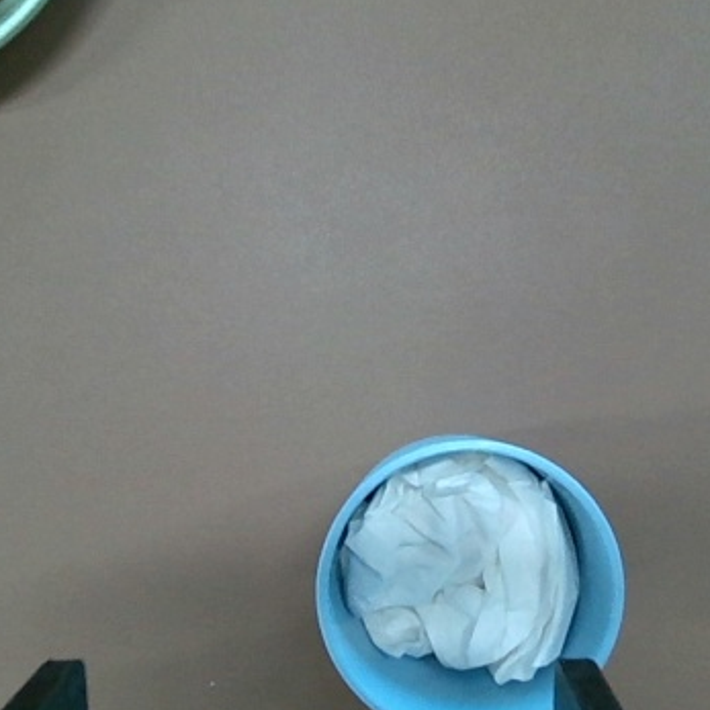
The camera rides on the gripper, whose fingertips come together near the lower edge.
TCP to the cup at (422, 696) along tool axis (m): 0.06
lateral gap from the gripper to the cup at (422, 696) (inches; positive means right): 1
